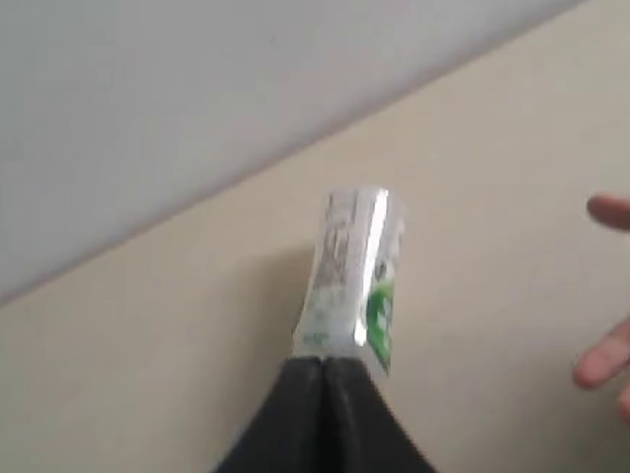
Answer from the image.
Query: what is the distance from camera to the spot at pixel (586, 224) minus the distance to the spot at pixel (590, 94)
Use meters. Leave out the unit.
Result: -0.083
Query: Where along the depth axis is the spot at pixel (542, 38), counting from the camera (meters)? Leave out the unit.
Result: 0.660
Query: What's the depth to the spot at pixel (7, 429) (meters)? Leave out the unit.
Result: 0.489
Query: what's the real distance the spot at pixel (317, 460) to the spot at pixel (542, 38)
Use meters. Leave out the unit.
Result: 0.642
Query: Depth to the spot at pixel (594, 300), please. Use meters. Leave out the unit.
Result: 0.480
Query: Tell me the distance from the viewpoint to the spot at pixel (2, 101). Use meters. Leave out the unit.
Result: 0.453
